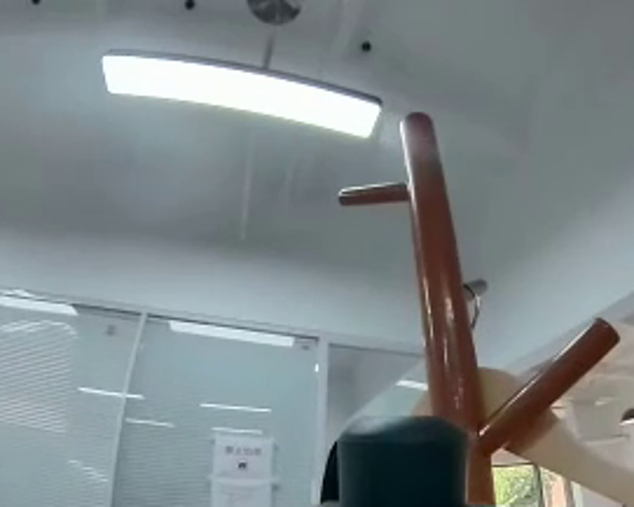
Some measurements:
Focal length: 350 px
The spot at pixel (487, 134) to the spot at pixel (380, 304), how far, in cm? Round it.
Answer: Straight line: 142 cm.
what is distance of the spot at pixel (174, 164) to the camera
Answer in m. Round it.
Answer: Estimated at 2.56 m.
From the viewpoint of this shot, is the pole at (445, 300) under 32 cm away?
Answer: Yes.
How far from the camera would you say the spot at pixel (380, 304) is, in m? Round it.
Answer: Somewhere near 2.47 m.
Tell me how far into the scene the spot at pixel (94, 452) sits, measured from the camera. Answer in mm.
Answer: Depth: 1608 mm.
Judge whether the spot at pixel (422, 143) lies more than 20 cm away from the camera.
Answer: Yes.
